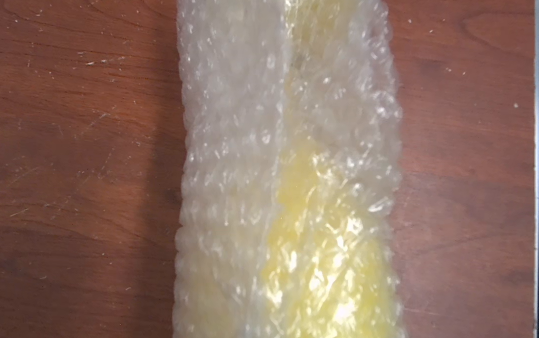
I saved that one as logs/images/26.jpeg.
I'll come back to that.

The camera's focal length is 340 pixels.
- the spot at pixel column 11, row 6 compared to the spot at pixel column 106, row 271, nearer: the spot at pixel column 106, row 271
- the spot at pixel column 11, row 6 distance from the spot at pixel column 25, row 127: 0.073m
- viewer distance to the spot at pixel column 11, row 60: 0.199m
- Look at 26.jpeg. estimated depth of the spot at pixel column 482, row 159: 0.190m
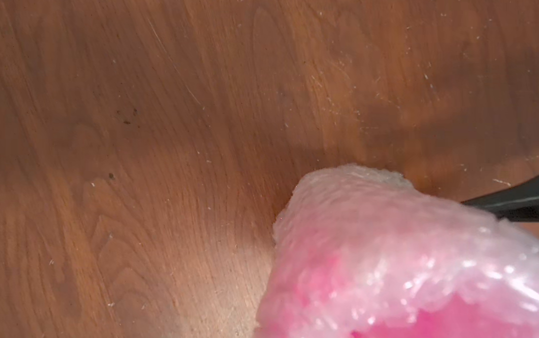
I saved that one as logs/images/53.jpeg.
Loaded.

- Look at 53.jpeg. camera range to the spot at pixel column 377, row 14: 0.248m
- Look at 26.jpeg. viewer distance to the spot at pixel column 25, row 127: 0.192m
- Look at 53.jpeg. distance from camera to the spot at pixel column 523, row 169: 0.281m
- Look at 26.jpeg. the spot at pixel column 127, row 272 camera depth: 0.177m
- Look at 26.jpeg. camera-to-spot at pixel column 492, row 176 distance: 0.189m
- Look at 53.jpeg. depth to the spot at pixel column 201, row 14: 0.222m
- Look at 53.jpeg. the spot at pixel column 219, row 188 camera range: 0.229m
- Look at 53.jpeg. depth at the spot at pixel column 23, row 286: 0.206m
